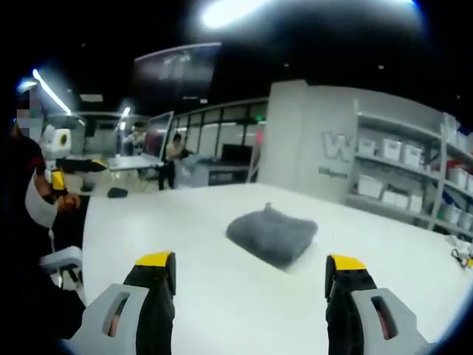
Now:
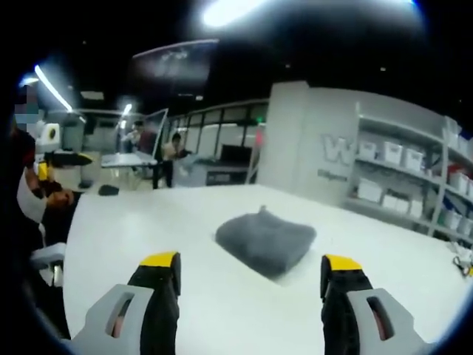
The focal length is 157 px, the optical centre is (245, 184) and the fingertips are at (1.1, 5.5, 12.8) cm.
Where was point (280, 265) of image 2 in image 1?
[287, 256]
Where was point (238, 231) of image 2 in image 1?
[248, 226]
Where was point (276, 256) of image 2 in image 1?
[282, 248]
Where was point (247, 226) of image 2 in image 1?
[256, 222]
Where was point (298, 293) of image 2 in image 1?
[302, 282]
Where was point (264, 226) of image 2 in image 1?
[271, 222]
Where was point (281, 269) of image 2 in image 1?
[287, 259]
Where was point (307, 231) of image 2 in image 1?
[309, 225]
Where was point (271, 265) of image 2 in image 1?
[279, 256]
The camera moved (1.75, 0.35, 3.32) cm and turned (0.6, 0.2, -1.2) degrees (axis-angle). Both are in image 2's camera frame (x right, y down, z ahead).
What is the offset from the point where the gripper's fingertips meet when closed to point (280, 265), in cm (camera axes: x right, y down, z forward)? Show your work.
Same point in image 1: (287, 256)
Lens distortion: too large to triangulate
Depth by eye ~ 24.9 cm
Right of the camera ~ 6.2 cm
Down from the camera ~ 14.4 cm
From the fingertips = (right, down, depth) - fingertips = (6.2, 14.4, 24.9) - (1.1, 5.5, 12.8) = (5.1, 8.9, 12.1) cm
Between the fingers? no
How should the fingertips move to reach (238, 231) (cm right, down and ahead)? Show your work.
Same point in image 1: (248, 226)
Lens distortion: small
Without the rotation = (248, 226) rotated by (-0.6, -0.2, 1.2) degrees = (247, 228)
Shift in x = 247 - 238 = 9 px, too small to triangulate
Depth by eye ~ 33.5 cm
Right of the camera ~ -1.6 cm
Down from the camera ~ 10.3 cm
From the fingertips = (right, down, depth) - fingertips = (-1.6, 10.3, 33.5) - (1.1, 5.5, 12.8) = (-2.7, 4.8, 20.7) cm
Between the fingers? no
